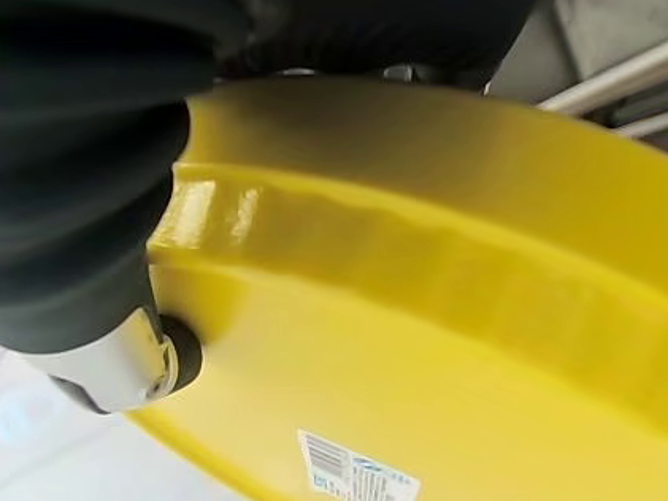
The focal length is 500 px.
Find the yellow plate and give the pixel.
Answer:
(521,393)

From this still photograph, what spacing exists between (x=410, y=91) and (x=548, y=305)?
0.124ft

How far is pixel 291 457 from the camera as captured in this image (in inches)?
6.69

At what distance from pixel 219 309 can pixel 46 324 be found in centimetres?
4.7

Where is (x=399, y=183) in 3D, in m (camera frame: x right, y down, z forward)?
(0.009, -0.009, 0.072)

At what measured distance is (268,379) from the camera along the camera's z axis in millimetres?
132

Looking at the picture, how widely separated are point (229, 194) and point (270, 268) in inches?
0.61

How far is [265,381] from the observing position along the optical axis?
13.4 centimetres

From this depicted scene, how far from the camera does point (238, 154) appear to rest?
7.9 cm

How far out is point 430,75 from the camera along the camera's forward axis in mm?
92

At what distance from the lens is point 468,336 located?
6.7 cm

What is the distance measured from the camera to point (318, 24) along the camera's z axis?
0.243 ft

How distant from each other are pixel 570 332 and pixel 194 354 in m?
0.093

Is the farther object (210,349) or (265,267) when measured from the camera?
(210,349)

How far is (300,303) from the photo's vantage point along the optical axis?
0.324 feet

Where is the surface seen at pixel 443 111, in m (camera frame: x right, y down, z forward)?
(0.016, -0.021, 0.078)

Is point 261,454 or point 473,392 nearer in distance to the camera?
point 473,392
